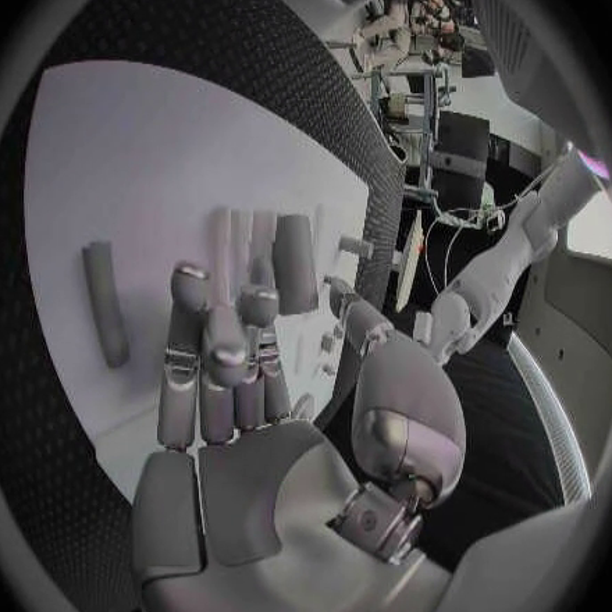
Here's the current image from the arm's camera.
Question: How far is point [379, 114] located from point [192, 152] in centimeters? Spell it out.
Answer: One hundred twenty-six centimetres.

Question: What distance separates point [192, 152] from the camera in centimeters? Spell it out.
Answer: Eight centimetres.

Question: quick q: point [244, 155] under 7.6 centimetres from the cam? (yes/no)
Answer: No.

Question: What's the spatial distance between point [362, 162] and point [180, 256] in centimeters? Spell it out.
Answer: Twenty-nine centimetres.

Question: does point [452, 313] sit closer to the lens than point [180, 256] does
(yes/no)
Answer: No.

